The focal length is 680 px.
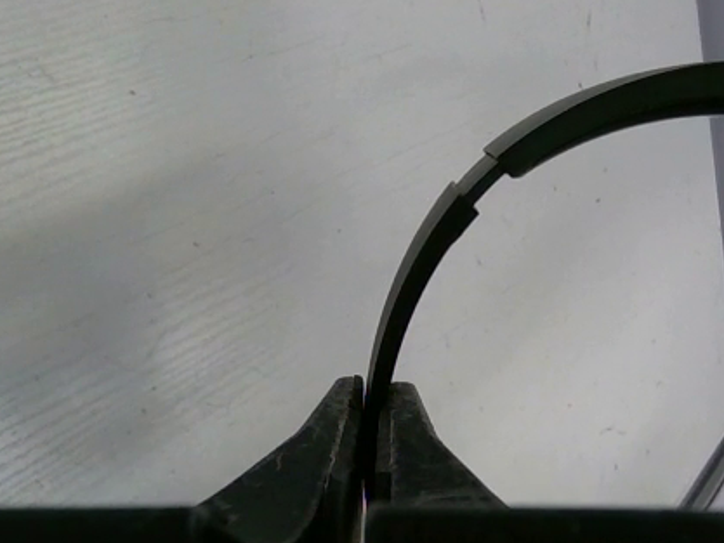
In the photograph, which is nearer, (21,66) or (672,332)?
(21,66)

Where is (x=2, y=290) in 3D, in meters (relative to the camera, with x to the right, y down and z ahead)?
(-0.107, 0.006, 0.209)

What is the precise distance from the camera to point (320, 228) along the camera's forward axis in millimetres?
289

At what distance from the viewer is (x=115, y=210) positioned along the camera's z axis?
0.759 feet

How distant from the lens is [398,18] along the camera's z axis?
314mm

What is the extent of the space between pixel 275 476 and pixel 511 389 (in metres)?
0.316

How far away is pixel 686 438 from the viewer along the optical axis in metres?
0.569

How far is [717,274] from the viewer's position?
0.592 m

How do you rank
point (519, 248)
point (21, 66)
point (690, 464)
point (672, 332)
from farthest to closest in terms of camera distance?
point (690, 464) → point (672, 332) → point (519, 248) → point (21, 66)

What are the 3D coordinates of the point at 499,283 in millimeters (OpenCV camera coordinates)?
(76, 7, 375)

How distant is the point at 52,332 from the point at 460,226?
15.5 centimetres

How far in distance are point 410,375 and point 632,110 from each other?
236 mm

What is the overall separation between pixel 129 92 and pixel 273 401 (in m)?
0.127

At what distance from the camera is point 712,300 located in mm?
590

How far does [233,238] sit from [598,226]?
0.898ft

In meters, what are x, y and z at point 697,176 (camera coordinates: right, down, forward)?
(0.275, -0.078, 0.548)

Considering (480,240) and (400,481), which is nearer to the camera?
(400,481)

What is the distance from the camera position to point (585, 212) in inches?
17.01

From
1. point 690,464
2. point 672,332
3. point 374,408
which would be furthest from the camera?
point 690,464

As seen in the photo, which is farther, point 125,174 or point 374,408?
point 125,174

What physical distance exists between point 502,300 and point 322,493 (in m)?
0.306

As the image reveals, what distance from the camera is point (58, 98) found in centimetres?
21.9

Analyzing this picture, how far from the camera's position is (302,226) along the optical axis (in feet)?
0.928
